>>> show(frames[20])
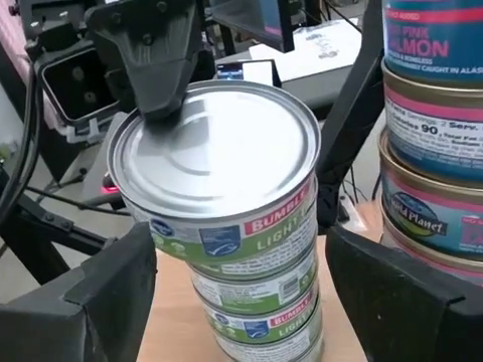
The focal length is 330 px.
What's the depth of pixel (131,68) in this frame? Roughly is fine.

Measured from the camera, pixel (131,68) is 15 centimetres away.

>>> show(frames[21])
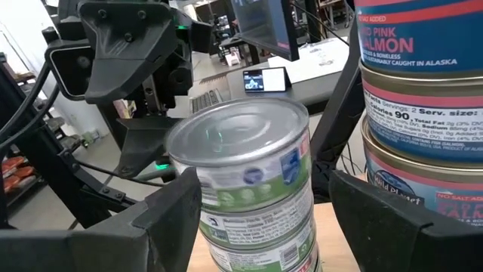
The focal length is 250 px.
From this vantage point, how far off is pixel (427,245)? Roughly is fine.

From the viewpoint of this photo, pixel (427,245) is 6 centimetres away.

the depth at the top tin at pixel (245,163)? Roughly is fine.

As far as I can tell, the top tin at pixel (245,163) is 11 centimetres from the camera.

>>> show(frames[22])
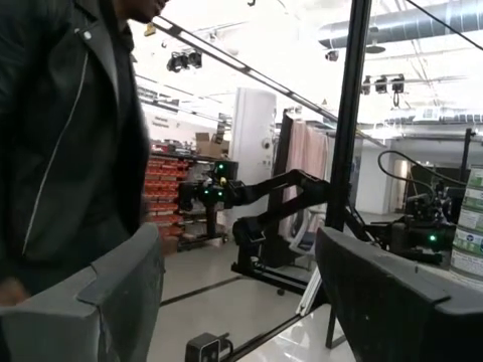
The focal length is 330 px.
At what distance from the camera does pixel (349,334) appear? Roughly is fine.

Measured from the camera, pixel (349,334) is 9 centimetres away.

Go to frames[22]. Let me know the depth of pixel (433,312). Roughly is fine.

The distance from the camera to pixel (433,312) is 6 centimetres.

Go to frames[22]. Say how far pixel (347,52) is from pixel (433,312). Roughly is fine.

Pixel (347,52) and pixel (433,312) sit about 80 centimetres from each other.

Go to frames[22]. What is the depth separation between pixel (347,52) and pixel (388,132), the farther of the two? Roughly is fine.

From the viewpoint, pixel (388,132) is farther than pixel (347,52) by approximately 391 centimetres.

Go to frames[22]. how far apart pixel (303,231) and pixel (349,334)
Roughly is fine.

Measured point to point, pixel (303,231) and pixel (349,334) are 312 centimetres apart.

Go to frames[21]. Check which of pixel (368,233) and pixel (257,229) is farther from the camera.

Of pixel (368,233) and pixel (257,229), the one farther from the camera is pixel (257,229).

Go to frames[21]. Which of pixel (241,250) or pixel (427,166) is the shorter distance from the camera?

Comparing pixel (241,250) and pixel (427,166), the smaller distance from the camera belongs to pixel (427,166).

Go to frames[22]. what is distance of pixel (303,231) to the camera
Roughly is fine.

In camera coordinates, pixel (303,231) has a depth of 313 centimetres.

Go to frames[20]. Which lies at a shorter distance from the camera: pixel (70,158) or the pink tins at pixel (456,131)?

Comparing pixel (70,158) and the pink tins at pixel (456,131), the smaller distance from the camera belongs to the pink tins at pixel (456,131).

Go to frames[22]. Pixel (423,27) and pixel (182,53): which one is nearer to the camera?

For pixel (423,27) versus pixel (182,53), closer to the camera is pixel (423,27).

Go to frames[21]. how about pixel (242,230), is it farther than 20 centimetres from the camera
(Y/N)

N

